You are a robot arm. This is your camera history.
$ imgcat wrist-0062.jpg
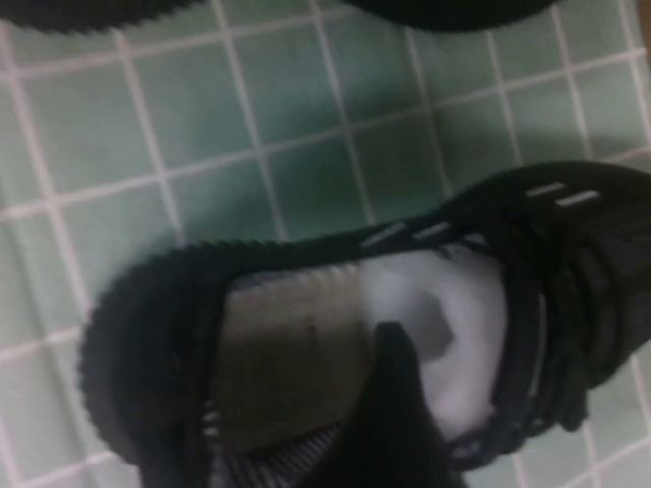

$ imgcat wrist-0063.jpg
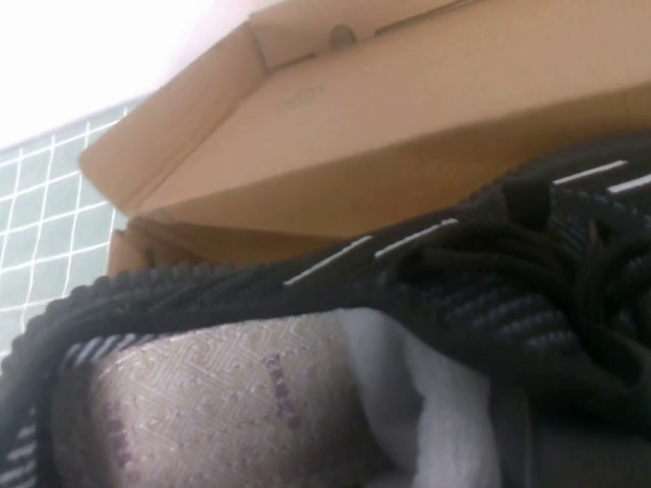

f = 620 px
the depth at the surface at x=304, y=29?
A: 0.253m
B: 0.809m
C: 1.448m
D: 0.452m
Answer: D: 0.452m
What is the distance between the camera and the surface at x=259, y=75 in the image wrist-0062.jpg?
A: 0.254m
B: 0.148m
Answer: A: 0.254m
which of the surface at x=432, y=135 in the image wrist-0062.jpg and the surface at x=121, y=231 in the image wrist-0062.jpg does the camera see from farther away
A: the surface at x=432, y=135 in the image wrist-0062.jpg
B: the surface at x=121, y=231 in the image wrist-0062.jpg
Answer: A: the surface at x=432, y=135 in the image wrist-0062.jpg
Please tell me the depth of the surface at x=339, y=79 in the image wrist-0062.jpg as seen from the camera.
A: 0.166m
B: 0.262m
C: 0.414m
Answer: B: 0.262m
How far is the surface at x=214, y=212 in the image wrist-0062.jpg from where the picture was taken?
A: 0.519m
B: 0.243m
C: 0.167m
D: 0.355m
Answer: B: 0.243m
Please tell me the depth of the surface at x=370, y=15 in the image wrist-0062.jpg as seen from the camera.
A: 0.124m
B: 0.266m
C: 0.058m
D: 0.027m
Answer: B: 0.266m
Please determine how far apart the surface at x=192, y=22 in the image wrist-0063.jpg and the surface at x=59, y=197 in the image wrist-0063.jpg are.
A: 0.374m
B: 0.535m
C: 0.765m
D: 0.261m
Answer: D: 0.261m
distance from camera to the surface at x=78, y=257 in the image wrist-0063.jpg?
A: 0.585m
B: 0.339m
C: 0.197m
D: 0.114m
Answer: A: 0.585m
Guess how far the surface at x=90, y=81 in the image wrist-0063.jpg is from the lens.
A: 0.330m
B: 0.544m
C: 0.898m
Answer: B: 0.544m
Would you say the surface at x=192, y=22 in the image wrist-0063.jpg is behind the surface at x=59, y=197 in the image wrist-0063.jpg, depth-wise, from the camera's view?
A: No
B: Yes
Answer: A: No
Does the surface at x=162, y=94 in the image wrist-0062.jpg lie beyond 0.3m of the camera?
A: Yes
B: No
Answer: B: No
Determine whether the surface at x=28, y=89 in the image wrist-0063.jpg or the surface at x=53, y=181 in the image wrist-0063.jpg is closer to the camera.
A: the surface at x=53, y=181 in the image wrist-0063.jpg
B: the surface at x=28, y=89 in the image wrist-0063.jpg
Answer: B: the surface at x=28, y=89 in the image wrist-0063.jpg
